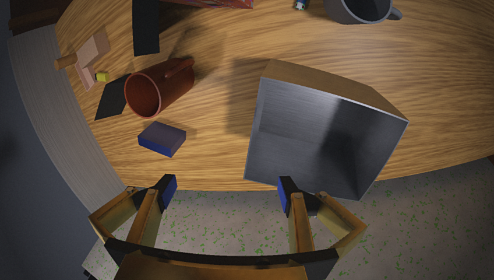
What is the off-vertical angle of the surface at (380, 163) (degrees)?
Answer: 0
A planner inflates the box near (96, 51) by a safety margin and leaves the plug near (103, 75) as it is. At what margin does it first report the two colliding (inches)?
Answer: 1.1
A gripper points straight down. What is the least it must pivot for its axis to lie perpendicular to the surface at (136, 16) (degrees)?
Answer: 41
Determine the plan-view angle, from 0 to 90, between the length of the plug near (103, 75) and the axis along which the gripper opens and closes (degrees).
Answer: 8
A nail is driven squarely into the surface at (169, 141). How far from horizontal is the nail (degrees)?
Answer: 0
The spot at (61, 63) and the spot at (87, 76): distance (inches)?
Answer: 3.7
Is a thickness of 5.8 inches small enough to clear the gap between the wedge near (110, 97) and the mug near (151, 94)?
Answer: No
